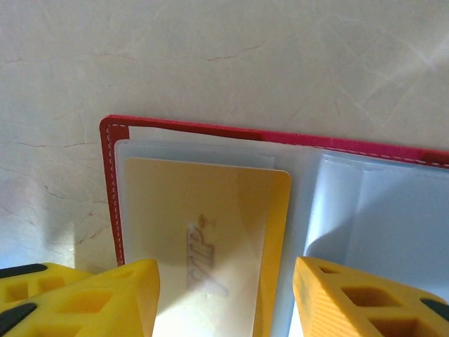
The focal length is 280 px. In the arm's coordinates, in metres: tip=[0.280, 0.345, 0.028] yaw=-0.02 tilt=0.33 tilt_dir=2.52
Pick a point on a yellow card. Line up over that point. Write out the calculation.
Yellow card: pixel (203, 232)
Where the gripper would land: (230, 263)
Gap right in the image ~ -0.009 m
Gap up in the image ~ 0.012 m
Image right, in the arm's axes = (cos(yaw), sin(yaw)) = (cos(-0.02), sin(-0.02)) = (1.000, -0.020)
Image up, in the arm's axes = (-sin(yaw), cos(yaw)) = (0.020, 1.000)
Move = gap right * image right + gap up * image up = -0.009 * (1.000, -0.020) + 0.012 * (0.020, 1.000) = (-0.009, 0.012) m
Target = tip + move = (0.280, 0.345) + (-0.009, 0.012) = (0.271, 0.357) m
Length of the move = sqrt((-0.009)**2 + 0.012**2) = 0.015 m
Lined up already (within 0.02 m)? 0.015 < 0.02, so yes
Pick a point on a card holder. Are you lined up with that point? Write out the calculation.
Card holder: pixel (112, 182)
Where the gripper would land: (230, 263)
Gap right in the image ~ -0.050 m
Gap up in the image ~ 0.024 m
Image right, in the arm's axes = (cos(yaw), sin(yaw)) = (cos(-0.02), sin(-0.02)) = (1.000, -0.020)
Image up, in the arm's axes = (-sin(yaw), cos(yaw)) = (0.020, 1.000)
Move = gap right * image right + gap up * image up = -0.050 * (1.000, -0.020) + 0.024 * (0.020, 1.000) = (-0.050, 0.025) m
Target = tip + move = (0.280, 0.345) + (-0.050, 0.025) = (0.230, 0.370) m
Length of the move = sqrt((-0.050)**2 + 0.025**2) = 0.056 m
Lined up (within 0.02 m)? 0.056 >= 0.02, so no
